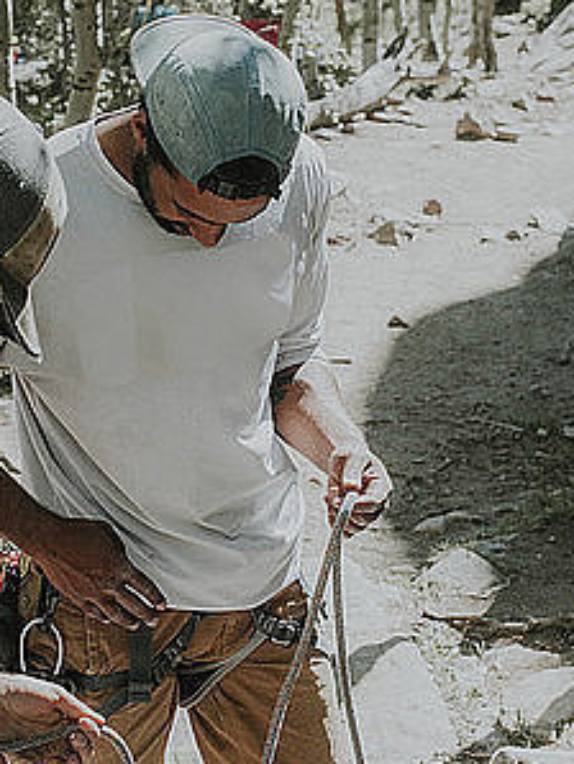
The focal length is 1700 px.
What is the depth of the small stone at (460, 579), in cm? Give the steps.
Edges: (417, 583), (503, 583)
Actual size ≈ 31.1 cm
Apparent size = 503 - 417 = 86 px
Depth = focal length × actual size / apparent size = 1700 × 31.1 / 86 = 614.8 cm
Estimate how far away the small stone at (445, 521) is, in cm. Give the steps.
Edges: (416, 532), (483, 519)
Actual size ≈ 27.5 cm
Apparent size = √((483 - 416)² + (532 - 519)²) = 68 px
Depth = focal length × actual size / apparent size = 1700 × 27.5 / 68 = 687.5 cm
